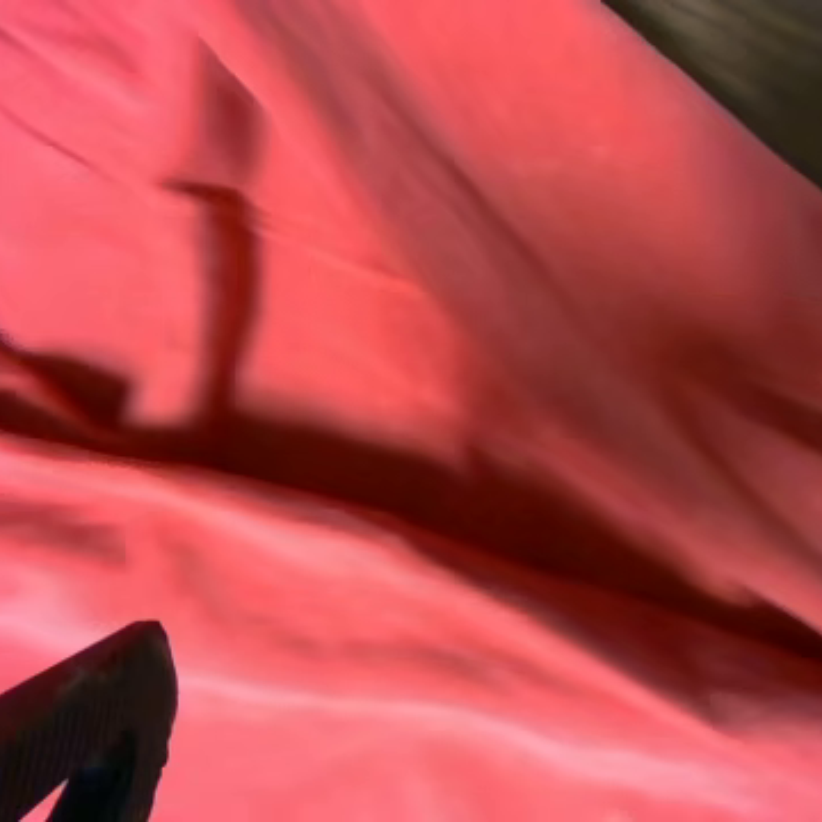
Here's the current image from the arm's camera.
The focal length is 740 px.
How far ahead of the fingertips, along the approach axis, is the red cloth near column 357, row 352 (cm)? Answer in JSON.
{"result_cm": 10.3}

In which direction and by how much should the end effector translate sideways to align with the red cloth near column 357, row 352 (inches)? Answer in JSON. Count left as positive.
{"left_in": 1.6}

